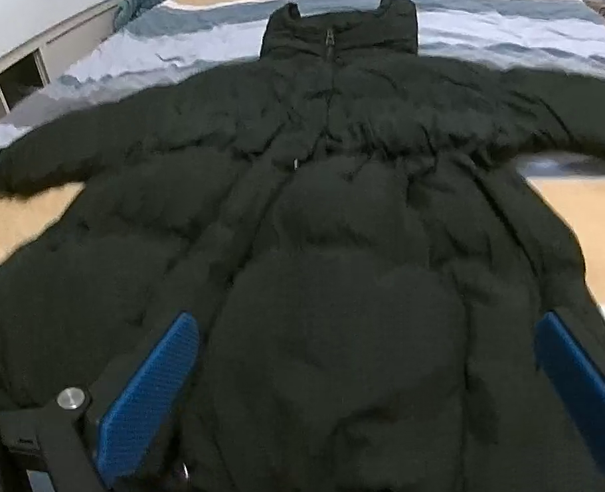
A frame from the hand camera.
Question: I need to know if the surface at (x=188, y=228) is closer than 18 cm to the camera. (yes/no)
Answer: no

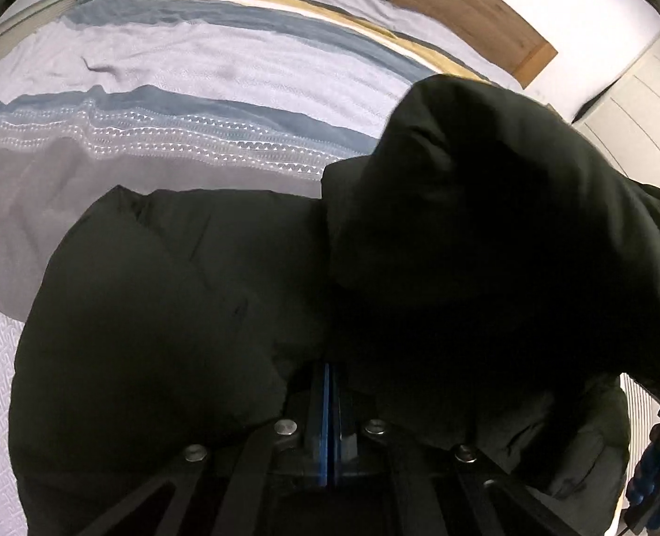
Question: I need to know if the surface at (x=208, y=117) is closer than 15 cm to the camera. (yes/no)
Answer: no

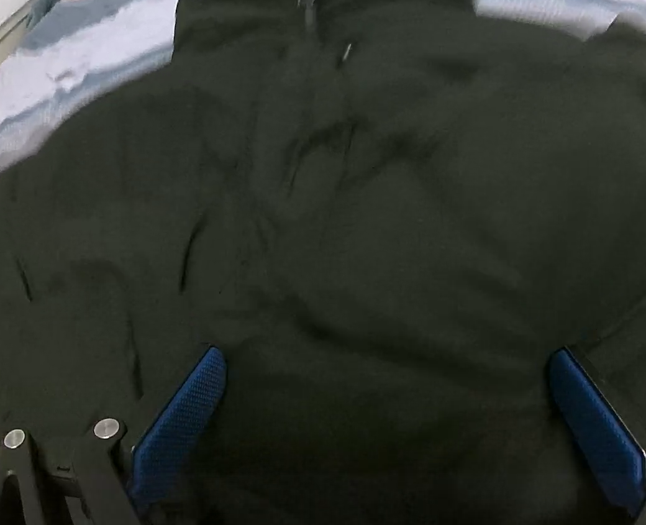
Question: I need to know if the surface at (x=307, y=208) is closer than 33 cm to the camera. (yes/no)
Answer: yes

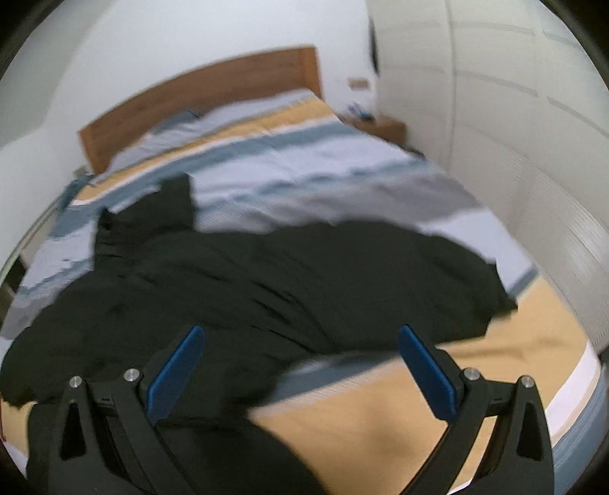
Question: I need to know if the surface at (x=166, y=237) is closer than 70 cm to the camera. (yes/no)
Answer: yes

